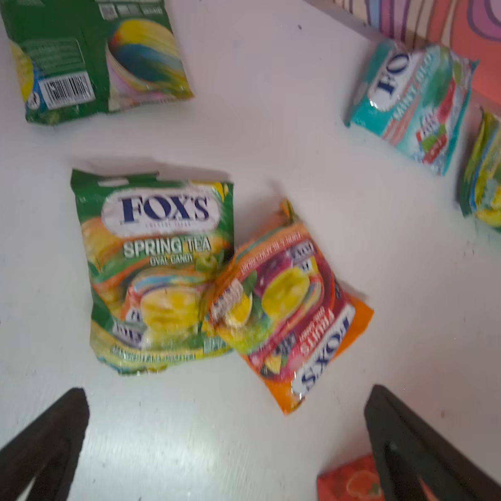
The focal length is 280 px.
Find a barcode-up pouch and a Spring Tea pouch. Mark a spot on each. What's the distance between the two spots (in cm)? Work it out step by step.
Barcode-up pouch: at (100, 56), depth ≈ 22.0 cm
Spring Tea pouch: at (156, 268), depth ≈ 21.6 cm
Difference across the image ≈ 16.1 cm
Depth difference = 22.0 − 21.6 = 0.4 cm
Straight-line distance = √(difference across the image² + depth difference²) = √(16.1² + 0.4²) = 16.1 cm
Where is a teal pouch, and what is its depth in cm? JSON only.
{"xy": [412, 99], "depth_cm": 29.4}
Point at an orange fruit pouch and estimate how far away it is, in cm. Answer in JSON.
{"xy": [287, 312], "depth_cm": 24.0}
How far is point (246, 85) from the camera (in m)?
0.28
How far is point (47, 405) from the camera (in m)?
0.22
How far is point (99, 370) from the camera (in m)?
0.23
